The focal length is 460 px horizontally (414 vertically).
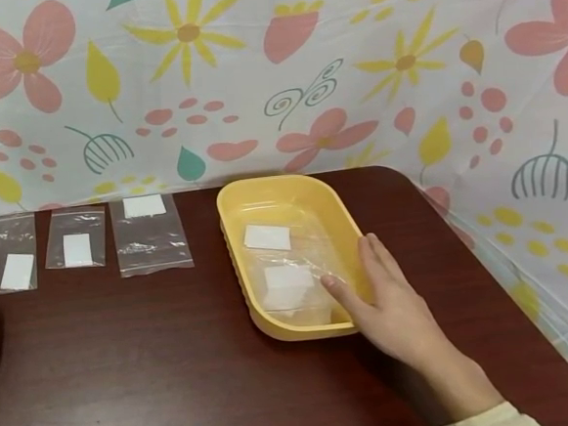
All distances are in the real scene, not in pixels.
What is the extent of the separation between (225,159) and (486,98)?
0.335 metres

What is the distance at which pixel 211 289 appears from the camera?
0.621 meters

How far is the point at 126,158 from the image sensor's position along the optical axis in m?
0.616

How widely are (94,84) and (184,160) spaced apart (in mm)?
196

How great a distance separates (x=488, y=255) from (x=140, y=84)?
547mm

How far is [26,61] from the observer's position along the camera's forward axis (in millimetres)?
426

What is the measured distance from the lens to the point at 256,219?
0.700m

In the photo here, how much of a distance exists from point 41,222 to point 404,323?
1.583 feet

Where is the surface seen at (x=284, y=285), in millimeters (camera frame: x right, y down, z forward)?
(-2, 100, 621)

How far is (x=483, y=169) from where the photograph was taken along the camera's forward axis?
2.379 ft

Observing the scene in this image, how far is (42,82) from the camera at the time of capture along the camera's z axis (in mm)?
457

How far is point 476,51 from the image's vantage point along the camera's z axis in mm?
655

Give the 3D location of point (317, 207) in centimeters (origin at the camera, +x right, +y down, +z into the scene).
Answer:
(4.4, -0.9, 70.8)

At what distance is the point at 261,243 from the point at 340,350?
171mm

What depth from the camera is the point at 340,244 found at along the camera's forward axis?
668 mm

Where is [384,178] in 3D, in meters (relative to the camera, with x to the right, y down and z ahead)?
(0.153, -0.064, 0.832)

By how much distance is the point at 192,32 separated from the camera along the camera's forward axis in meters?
0.463

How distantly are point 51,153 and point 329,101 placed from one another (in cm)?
37.2
